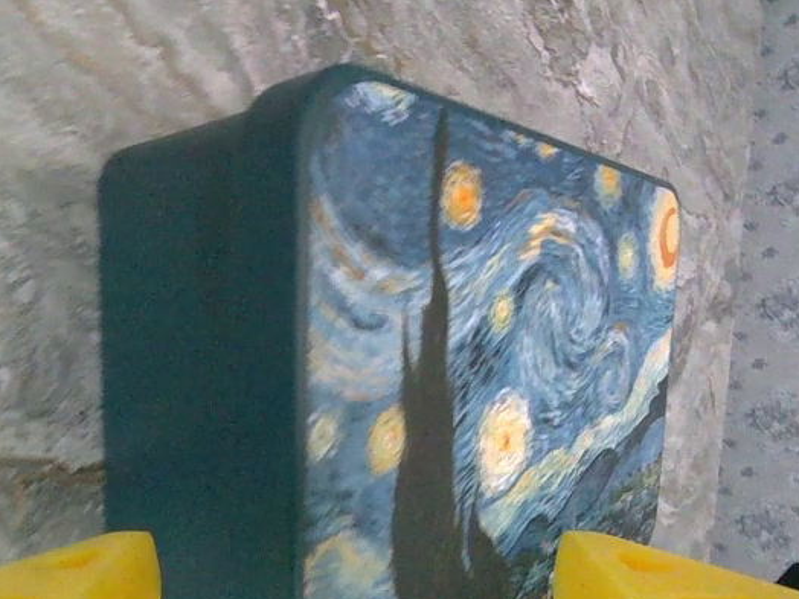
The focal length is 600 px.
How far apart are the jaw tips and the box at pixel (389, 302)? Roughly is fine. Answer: 4 cm
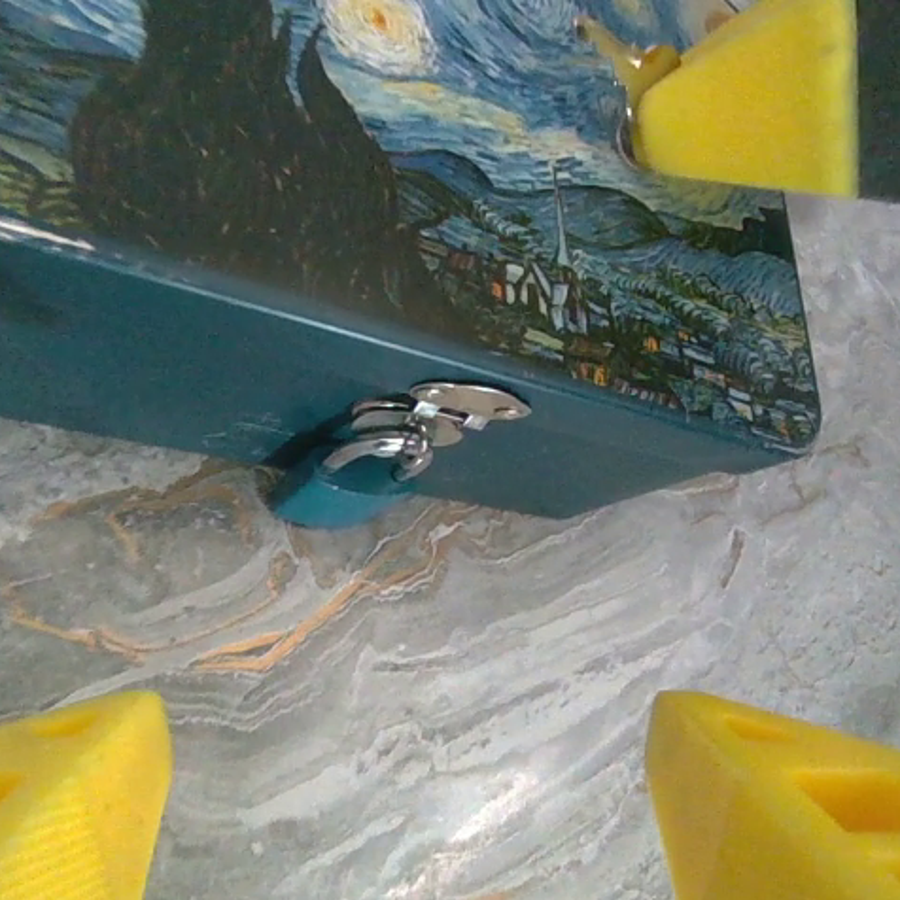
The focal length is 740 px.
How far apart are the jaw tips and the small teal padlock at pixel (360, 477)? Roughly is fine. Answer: 7 cm
